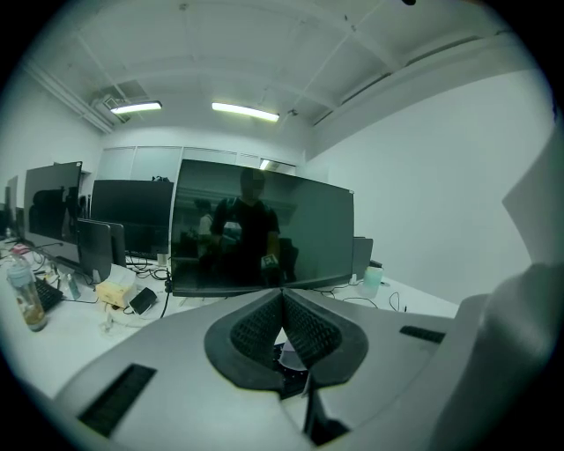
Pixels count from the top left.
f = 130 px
Question: distance camera pixel [367, 217]
Give it in feet. Reply in plain English.
Answer: Looks like 5.4 feet.

Question: distance camera pixel [220, 141]
Give it in feet. Reply in plain English.
Answer: Looks like 8.4 feet.

Question: distance camera pixel [387, 232]
Give it in feet. Reply in plain English.
Answer: Looks like 4.5 feet.

Question: distance camera pixel [397, 154]
Give it in feet. Reply in plain English.
Answer: Looks like 4.1 feet.

Question: distance camera pixel [315, 145]
Give it in feet. Reply in plain English.
Answer: Looks like 10.0 feet.

Question: distance camera pixel [389, 299]
Give it in feet. Reply in plain English.
Answer: Looks like 1.6 feet.

